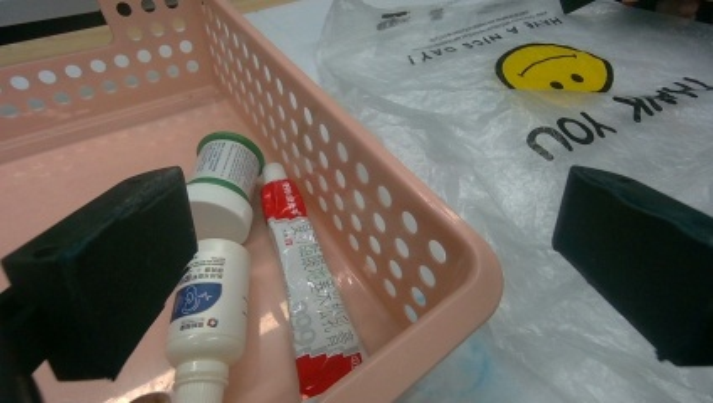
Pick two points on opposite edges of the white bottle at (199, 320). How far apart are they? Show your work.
Physical span ≈ 3.0 cm
Edge pixels: (171, 318), (246, 325)
Span in pixels = √((246 − 171)² + (325 − 318)²) = 75 px
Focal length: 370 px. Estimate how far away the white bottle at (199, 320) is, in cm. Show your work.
Distance = focal length × physical span ÷ span in pixels = 370 × 3.0 ÷ 75 = 14.8 cm
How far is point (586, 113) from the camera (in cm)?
30.0
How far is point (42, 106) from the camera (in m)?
0.25
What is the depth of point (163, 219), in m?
0.07
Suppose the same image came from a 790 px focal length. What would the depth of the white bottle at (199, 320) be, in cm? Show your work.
Distance = focal length × physical span ÷ span in pixels = 790 × 3.0 ÷ 75 = 31.6 cm
